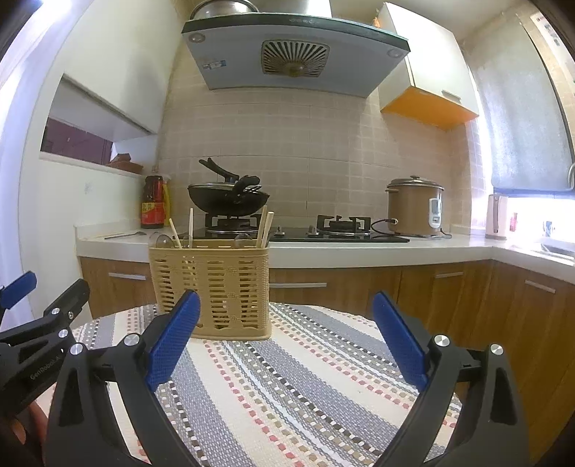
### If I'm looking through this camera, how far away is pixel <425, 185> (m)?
0.783 m.

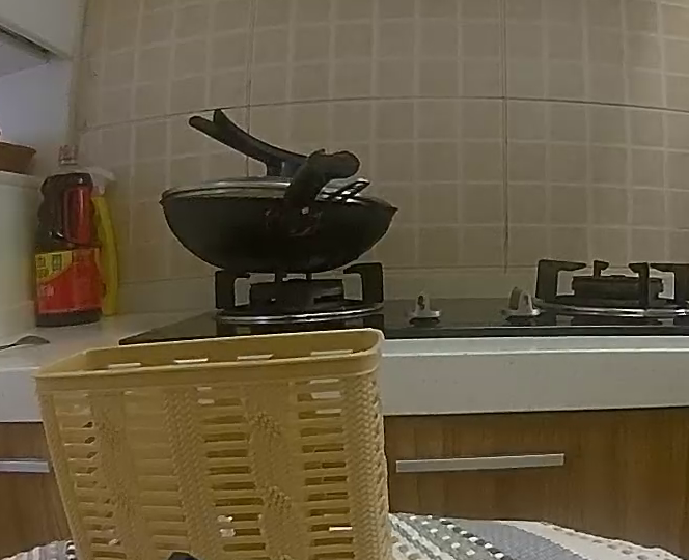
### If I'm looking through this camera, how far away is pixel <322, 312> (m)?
0.757 m.

